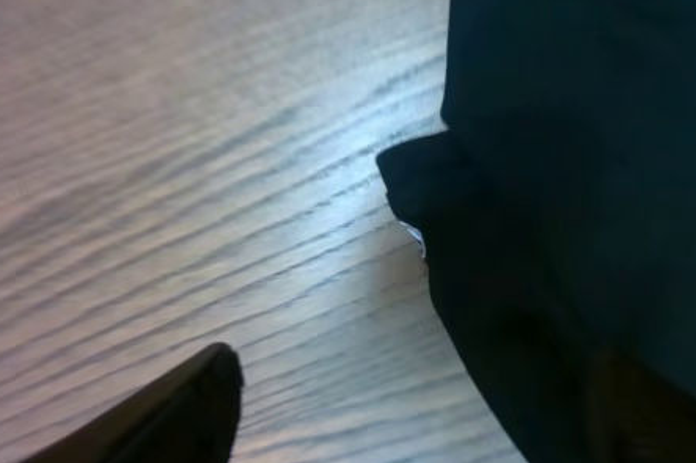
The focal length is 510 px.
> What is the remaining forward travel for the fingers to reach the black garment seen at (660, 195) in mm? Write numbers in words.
One hundred six millimetres.
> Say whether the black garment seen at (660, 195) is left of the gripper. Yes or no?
No.
